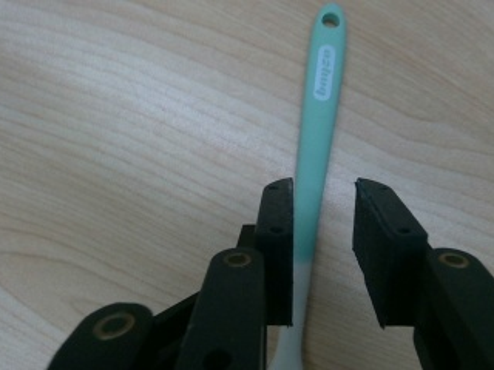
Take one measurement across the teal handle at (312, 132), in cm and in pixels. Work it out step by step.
True size: about 1.4 cm
Endpoints: (299, 130), (333, 135)
Size in pixels = sqrt((333 - 299)^2 + (135 - 130)^2) = 34 px
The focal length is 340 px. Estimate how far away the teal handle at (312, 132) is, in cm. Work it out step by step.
Distance = focal length * true size / size in pixels = 340 * 1.4 / 34 = 14.0 cm
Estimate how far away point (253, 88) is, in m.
0.140
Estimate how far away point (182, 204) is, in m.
0.134
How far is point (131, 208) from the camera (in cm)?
13.2
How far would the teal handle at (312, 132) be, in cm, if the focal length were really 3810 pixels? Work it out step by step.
Distance = focal length * true size / size in pixels = 3810 * 1.4 / 34 = 156.9 cm
